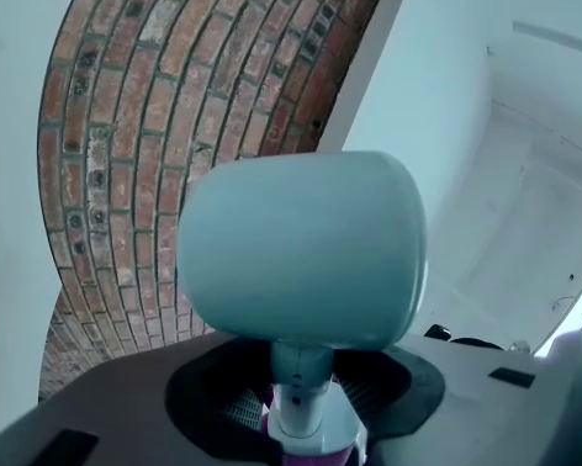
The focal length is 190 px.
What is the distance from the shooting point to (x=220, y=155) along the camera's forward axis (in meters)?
0.43

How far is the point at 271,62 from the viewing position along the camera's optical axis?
361 millimetres

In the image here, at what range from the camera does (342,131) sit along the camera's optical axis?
0.43 m

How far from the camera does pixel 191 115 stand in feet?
1.14

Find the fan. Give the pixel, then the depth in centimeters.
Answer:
(303, 250), 5.1 centimeters

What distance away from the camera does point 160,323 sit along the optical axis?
601mm

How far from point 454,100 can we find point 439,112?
18.7 cm

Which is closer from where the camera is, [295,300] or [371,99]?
[295,300]

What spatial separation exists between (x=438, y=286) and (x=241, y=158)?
1.92 m

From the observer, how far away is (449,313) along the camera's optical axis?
1321 millimetres

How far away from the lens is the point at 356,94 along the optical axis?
1.287 ft

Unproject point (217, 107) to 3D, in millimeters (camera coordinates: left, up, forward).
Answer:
(171, 287, 368)

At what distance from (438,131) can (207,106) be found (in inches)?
35.94

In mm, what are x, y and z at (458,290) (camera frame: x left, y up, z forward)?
(-1496, -522, 1282)

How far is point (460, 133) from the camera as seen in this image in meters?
0.79

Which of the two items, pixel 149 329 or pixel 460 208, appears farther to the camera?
pixel 460 208

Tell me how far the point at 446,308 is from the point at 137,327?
7.224 ft

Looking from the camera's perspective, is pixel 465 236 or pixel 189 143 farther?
pixel 465 236
